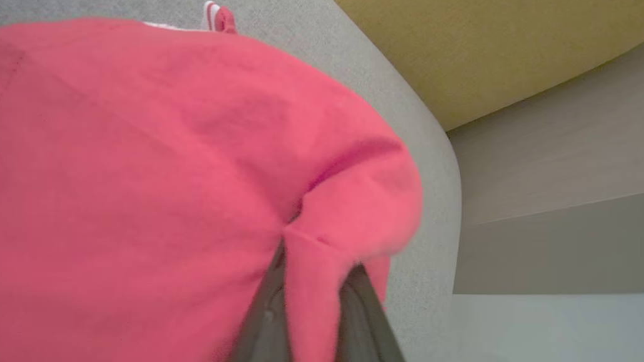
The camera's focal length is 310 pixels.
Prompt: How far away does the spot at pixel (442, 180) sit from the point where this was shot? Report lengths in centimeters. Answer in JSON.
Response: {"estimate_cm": 42.0}

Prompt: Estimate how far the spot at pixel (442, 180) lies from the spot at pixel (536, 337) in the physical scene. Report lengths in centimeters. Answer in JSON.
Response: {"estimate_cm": 32.1}

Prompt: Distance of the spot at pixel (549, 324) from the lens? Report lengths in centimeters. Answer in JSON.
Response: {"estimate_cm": 48.2}

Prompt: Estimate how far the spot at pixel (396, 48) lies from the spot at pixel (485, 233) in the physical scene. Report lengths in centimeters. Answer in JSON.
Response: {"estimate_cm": 28.2}

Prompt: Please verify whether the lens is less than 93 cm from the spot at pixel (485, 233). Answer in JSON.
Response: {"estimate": true}

